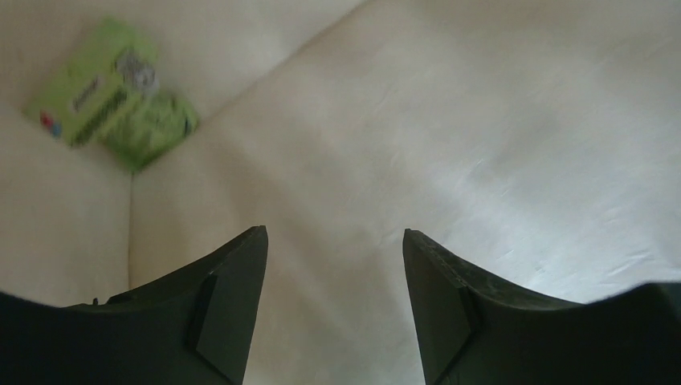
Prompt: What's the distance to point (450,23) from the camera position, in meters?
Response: ~0.292 meters.

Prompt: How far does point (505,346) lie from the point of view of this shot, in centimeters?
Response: ~6.0 centimeters.

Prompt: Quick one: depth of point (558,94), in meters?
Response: ~0.269 meters.

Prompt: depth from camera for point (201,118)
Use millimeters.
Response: ~341 millimeters.

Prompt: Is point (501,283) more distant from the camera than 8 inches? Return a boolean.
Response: False

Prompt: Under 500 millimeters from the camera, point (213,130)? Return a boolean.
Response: True

